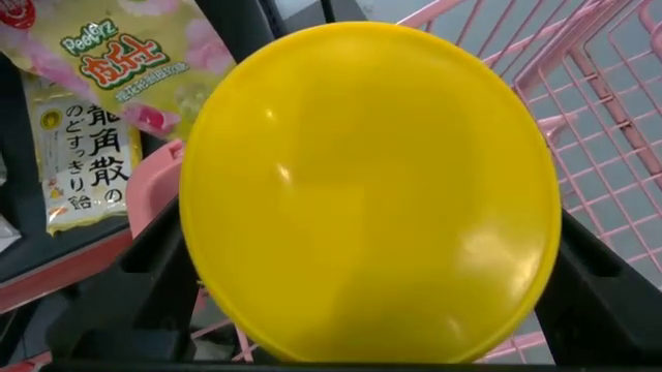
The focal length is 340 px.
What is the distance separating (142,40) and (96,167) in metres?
0.20

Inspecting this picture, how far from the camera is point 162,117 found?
348mm

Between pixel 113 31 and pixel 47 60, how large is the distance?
6.9 cm

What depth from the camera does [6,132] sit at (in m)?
0.45

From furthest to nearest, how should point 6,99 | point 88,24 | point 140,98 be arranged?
point 6,99 → point 140,98 → point 88,24

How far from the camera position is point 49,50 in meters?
0.28

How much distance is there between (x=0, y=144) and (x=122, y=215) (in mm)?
222

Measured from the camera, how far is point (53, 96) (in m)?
0.42

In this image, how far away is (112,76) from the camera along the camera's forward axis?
302mm

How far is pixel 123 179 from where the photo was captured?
1.289 ft

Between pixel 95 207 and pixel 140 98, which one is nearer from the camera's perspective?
pixel 140 98

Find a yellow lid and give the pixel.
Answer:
(367, 191)

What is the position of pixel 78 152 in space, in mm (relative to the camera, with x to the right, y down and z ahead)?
(-304, -45, 400)

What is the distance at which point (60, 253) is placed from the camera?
1.319 feet

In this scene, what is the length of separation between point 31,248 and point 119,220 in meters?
0.12

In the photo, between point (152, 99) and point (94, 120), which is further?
point (94, 120)

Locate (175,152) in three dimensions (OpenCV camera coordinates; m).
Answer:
(-0.081, -0.019, 0.172)

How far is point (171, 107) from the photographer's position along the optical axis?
340mm
